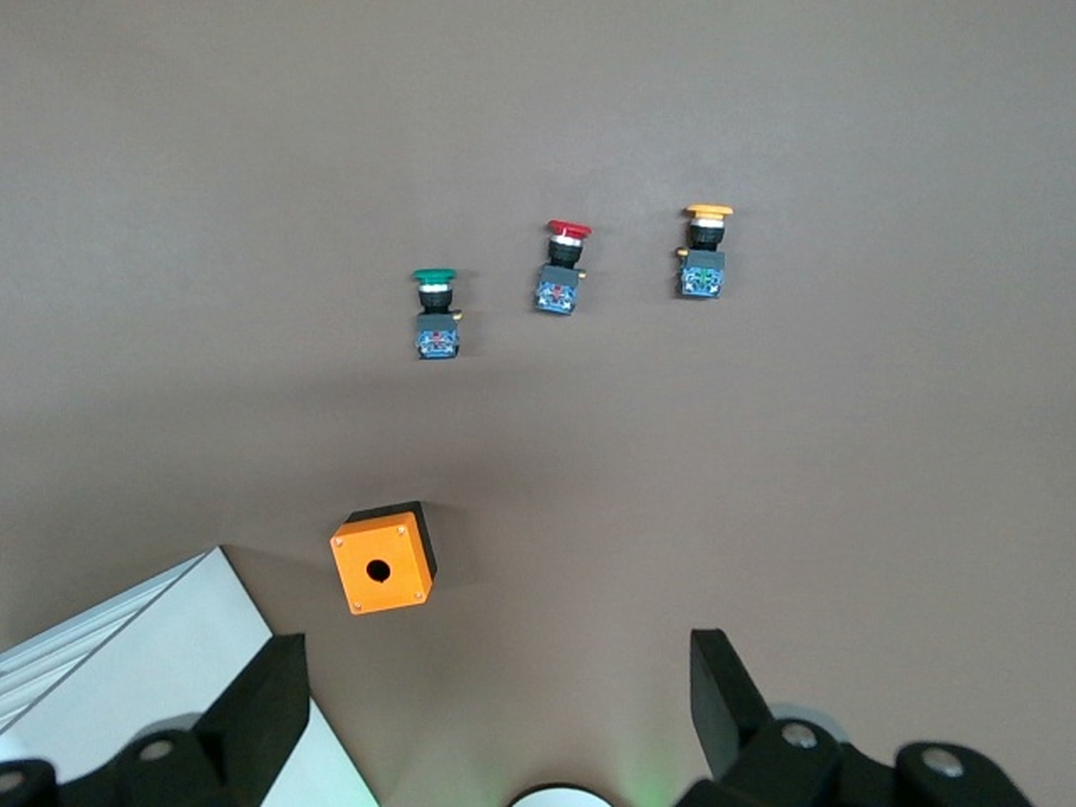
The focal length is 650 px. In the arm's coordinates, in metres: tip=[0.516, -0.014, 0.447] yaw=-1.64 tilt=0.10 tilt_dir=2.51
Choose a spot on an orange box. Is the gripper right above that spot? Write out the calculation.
Orange box: at (387, 564)
Spot straight below the gripper: (550, 375)
Error right in the picture ≈ -0.145 m
Error up in the picture ≈ -0.161 m
Picture right, in the arm's axes = (cos(yaw), sin(yaw)) = (cos(-1.64), sin(-1.64)) = (-0.069, -0.998)
Picture up, in the arm's axes = (-sin(yaw), cos(yaw)) = (0.998, -0.069)
Move = error right · picture right + error up · picture up = -0.145 · (-0.069, -0.998) + (-0.161) · (0.998, -0.069) = (-0.151, 0.156) m
New position = tip + move = (0.516, -0.014) + (-0.151, 0.156) = (0.365, 0.142) m
Length of the move = √((-0.151)² + 0.156²) = 0.217 m
Lined up (within 0.02 m)? 0.217 ≥ 0.02, so no
